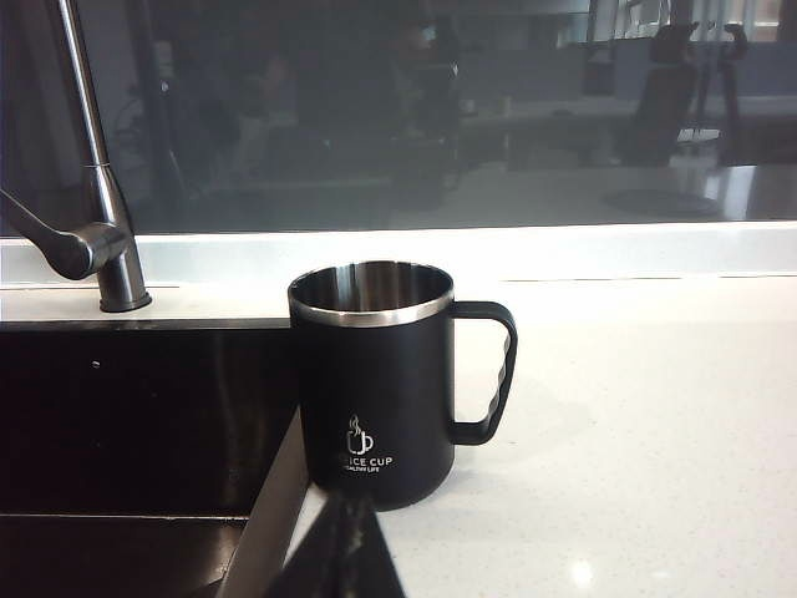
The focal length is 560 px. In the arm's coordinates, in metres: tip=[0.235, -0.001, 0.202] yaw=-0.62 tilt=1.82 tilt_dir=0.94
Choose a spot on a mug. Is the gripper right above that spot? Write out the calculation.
Mug: at (371, 323)
Going straight down, the gripper lands: below the image
Error right in the image ≈ -0.009 m
Error up in the image ≈ 0.156 m
Image right, in the arm's axes = (cos(yaw), sin(yaw)) = (cos(-0.62), sin(-0.62)) = (0.814, -0.581)
Image up, in the arm's axes = (-sin(yaw), cos(yaw)) = (0.581, 0.814)
Move = error right * image right + error up * image up = -0.009 * (0.814, -0.581) + 0.156 * (0.581, 0.814) = (0.083, 0.132) m
Goal = tip + move = (0.235, -0.001) + (0.083, 0.132) = (0.318, 0.131) m
Length of the move = sqrt(0.083^2 + 0.132^2) = 0.156 m
Lined up (within 0.02 m)? 0.156 >= 0.02, so no
